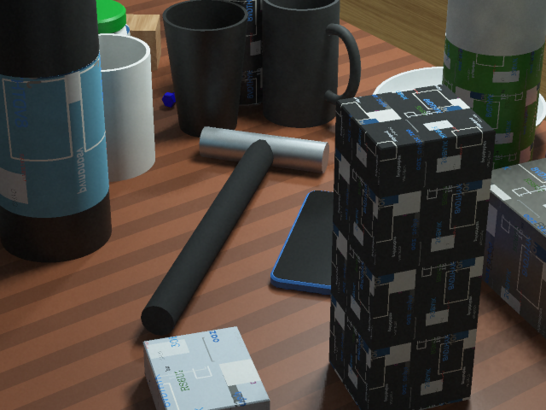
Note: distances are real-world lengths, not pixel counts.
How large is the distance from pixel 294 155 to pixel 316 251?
14.0 centimetres

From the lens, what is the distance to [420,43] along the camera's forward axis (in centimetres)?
359.5

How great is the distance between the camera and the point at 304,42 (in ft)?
3.86

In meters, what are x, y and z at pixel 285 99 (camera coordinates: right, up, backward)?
(0.011, 0.096, -1.207)

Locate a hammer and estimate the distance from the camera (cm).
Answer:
(225, 211), 103.9 cm

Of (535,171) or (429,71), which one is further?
(429,71)

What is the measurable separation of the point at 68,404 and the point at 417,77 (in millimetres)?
523

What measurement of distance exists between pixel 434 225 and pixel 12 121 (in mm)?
339

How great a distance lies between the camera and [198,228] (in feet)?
3.34

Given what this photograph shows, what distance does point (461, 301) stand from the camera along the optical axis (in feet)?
2.72

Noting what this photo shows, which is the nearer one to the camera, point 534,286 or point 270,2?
point 534,286

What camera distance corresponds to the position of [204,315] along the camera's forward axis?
95.7cm

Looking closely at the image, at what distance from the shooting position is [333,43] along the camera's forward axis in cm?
119.2

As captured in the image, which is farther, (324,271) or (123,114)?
(123,114)

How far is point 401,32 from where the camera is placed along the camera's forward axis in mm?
3662

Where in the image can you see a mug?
[304, 61]

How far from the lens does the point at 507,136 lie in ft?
3.35

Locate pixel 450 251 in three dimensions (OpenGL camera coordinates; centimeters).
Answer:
(10.8, -2.8, -80.7)

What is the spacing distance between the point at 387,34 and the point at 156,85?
2.41 meters
